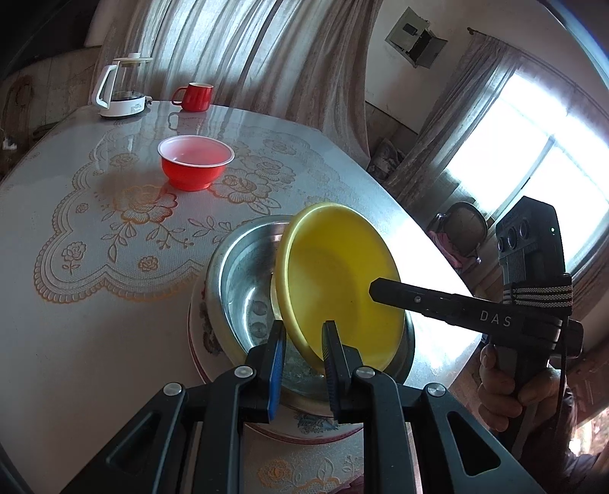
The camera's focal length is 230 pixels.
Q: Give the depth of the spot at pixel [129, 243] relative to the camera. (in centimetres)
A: The camera is 19.7 cm from the spot at pixel [129, 243].
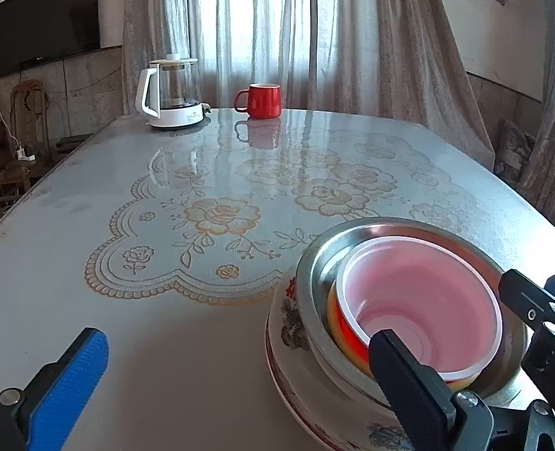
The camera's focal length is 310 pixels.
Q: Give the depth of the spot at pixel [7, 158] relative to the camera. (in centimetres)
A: The camera is 165.6 cm from the spot at pixel [7, 158].
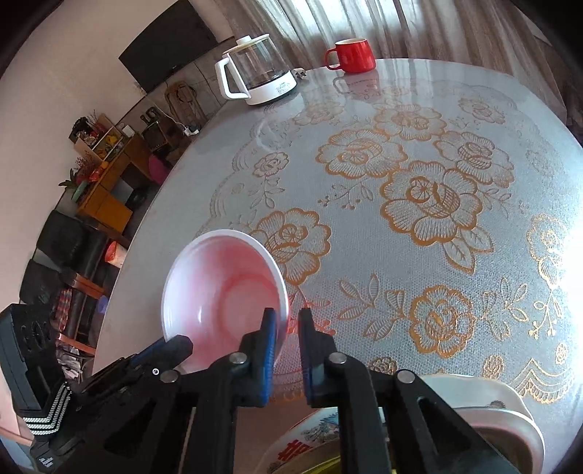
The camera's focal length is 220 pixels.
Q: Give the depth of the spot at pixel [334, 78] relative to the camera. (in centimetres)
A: The camera is 39.7 cm from the spot at pixel [334, 78].
